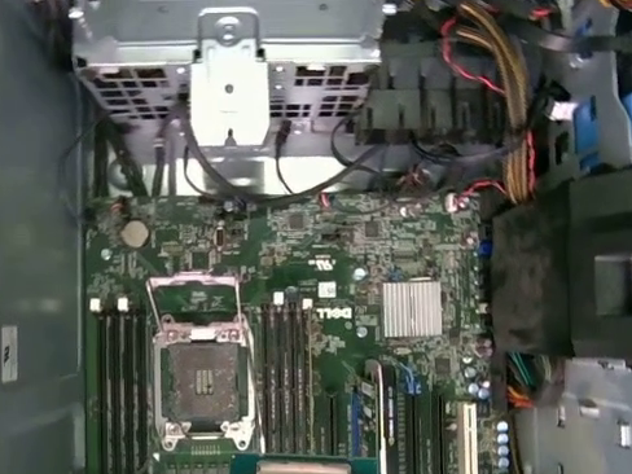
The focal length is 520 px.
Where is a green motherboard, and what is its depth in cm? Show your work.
Location: (345, 310)
Edge pixels: (87, 387), (487, 377)
Size in pixels = √((487 - 87)² + (387 - 377)²) = 400 px
Actual size ≈ 30.4 cm
Depth = focal length · actual size / size in pixels = 520 · 30.4 / 400 = 39.5 cm
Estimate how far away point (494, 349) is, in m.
0.383
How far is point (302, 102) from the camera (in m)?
0.379
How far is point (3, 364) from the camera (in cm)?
27.5
